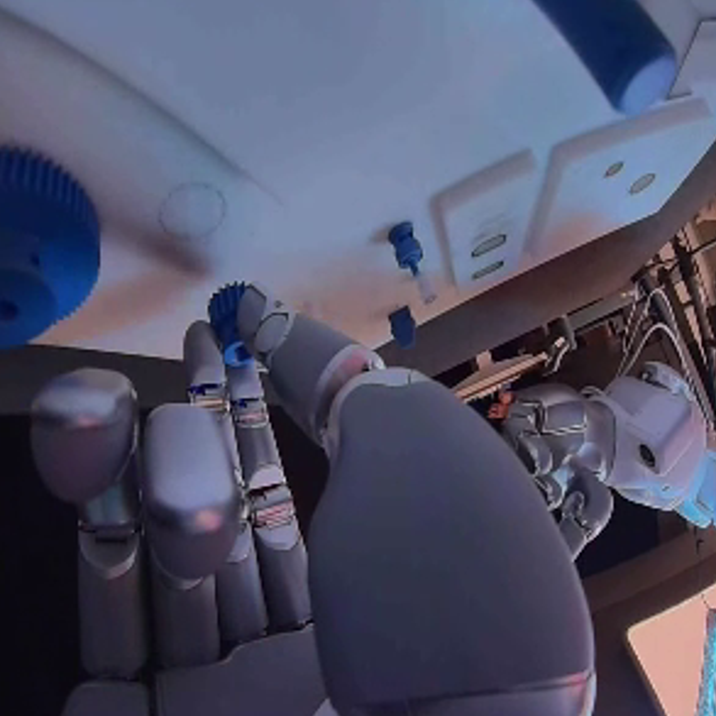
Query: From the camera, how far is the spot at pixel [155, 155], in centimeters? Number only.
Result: 7.5
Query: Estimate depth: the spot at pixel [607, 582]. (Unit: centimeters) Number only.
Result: 209.9
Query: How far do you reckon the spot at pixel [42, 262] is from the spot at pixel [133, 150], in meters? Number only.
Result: 0.033
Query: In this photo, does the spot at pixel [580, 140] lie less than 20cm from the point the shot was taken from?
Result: Yes.
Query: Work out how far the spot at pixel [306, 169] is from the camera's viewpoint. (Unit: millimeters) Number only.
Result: 106
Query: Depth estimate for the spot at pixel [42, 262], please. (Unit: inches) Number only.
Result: 2.4
